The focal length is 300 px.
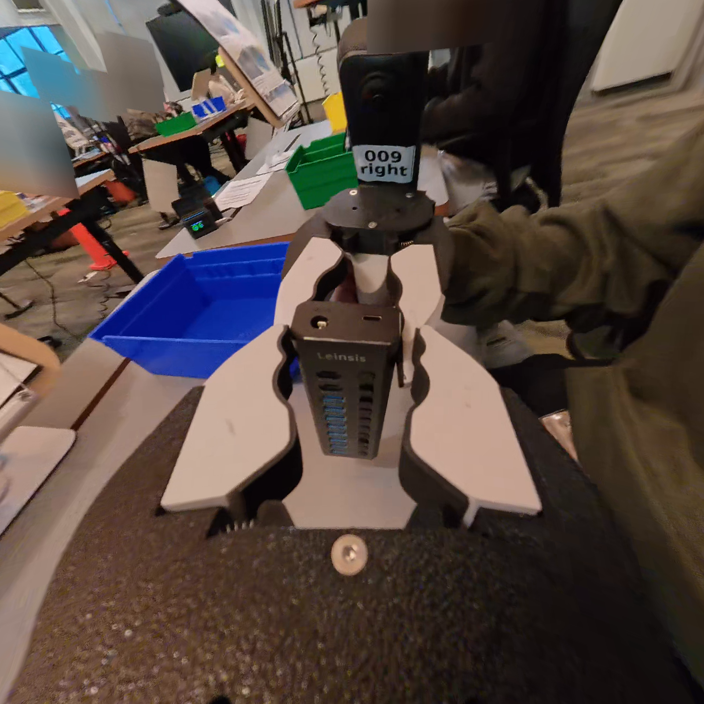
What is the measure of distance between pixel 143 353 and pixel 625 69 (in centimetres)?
438.9

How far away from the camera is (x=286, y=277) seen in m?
0.176

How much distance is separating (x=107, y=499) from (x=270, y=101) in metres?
1.231

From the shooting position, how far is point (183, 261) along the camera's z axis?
54.4 cm

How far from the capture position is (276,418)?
7.9cm

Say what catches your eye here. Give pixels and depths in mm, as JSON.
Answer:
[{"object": "blue bin", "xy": [198, 316], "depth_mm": 572}, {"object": "black USB hub", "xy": [344, 384], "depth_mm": 162}, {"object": "green bin", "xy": [323, 175], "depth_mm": 698}]

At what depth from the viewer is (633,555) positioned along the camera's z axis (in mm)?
215

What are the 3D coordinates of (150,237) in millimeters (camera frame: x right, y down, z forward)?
(-2204, -1247, 3224)

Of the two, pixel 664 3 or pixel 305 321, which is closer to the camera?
pixel 305 321

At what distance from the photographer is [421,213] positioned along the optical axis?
19.3 centimetres

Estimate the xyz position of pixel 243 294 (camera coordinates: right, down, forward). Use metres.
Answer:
(-0.207, -0.109, 0.563)

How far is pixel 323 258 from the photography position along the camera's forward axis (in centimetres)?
18.3

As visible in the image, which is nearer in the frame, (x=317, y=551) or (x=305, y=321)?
(x=317, y=551)

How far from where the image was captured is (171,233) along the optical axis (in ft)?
10.446

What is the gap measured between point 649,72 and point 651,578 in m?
4.383

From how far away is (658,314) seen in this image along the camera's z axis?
262 mm

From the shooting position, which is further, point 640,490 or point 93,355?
point 93,355

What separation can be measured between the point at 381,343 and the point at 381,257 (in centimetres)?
9.8
